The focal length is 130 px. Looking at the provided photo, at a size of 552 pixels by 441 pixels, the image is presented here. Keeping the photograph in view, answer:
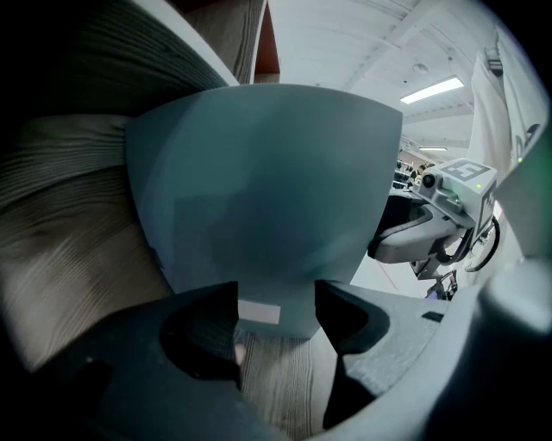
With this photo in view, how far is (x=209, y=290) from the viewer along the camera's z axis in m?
0.061

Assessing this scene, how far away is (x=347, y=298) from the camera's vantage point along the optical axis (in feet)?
0.175

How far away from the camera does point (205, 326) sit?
4.9cm

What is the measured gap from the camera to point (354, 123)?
0.177 ft

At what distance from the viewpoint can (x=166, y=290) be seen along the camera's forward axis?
0.152 metres

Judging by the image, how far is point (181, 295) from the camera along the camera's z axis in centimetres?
4.9

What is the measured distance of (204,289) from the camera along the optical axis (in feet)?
0.199

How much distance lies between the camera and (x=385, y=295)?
0.044m

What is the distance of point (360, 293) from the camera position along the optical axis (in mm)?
54
